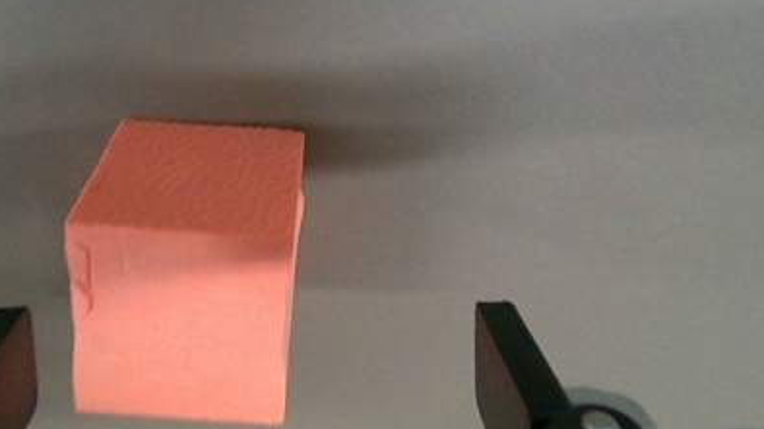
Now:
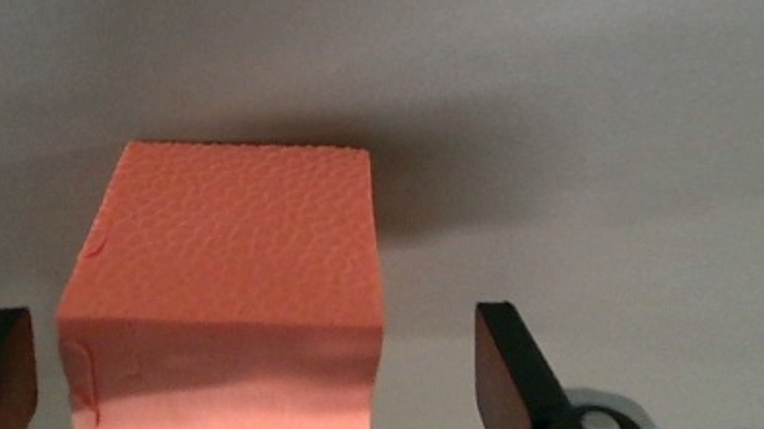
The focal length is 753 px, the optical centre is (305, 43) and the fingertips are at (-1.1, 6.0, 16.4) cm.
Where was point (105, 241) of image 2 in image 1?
[102, 181]
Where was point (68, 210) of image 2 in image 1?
[74, 165]
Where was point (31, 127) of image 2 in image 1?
[48, 102]
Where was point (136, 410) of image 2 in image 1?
[119, 298]
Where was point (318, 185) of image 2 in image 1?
[262, 154]
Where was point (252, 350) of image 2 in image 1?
[203, 255]
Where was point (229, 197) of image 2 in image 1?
[195, 158]
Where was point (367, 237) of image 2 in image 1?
[293, 188]
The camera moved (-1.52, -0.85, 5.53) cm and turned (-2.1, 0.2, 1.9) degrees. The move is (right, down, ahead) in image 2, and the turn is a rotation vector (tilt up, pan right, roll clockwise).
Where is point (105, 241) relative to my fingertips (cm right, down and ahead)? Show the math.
Same point in image 1: (102, 181)
Lens distortion: small
Corrected for the turn = (102, 181) rotated by (2.1, -0.2, -1.9) degrees = (105, 159)
Parallax in y = 159 - 241 = -82 px
Pixels from centre = 159 - 43 = 116 px
Depth = (focal length * move down - pixels from centre * move ahead) / parallax = (753 * (-0.85) - 116 * 5.53) / (-82) = (-640.05 - 641.48) / (-82) = -1281.53 / (-82) = 15.6 cm
Right of the camera = (x - centre x) * depth / focal length = (105 - 305) * 15.6 / 753 = -4.1 cm
Down from the camera = (y - centre y) * depth / focal length = (241 - 43) * 15.6 / 753 = 4.1 cm
From the fingertips = (right, down, depth) - fingertips = (-4.1, 4.1, 15.6) - (-1.1, 6.0, 16.4) = (-3.0, -1.9, -0.8) cm
Between the fingers? no
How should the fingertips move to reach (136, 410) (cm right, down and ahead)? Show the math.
Same point in image 1: (119, 298)
Lens distortion: small
Corrected for the turn = (119, 298) rotated by (2.1, -0.2, -1.9) degrees = (126, 274)
Parallax in y = 274 - 410 = -136 px
Pixels from centre = 274 - 43 = 231 px
Depth = (focal length * move down - pixels from centre * move ahead) / parallax = (753 * (-0.85) - 231 * 5.53) / (-136) = (-640.05 - 1277.43) / (-136) = -1917.48 / (-136) = 14.1 cm
Right of the camera = (x - centre x) * depth / focal length = (136 - 305) * 14.1 / 753 = -3.2 cm
Down from the camera = (y - centre y) * depth / focal length = (410 - 43) * 14.1 / 753 = 6.9 cm
From the fingertips = (right, down, depth) - fingertips = (-3.2, 6.9, 14.1) - (-1.1, 6.0, 16.4) = (-2.1, 0.9, -2.3) cm
Between the fingers? maybe
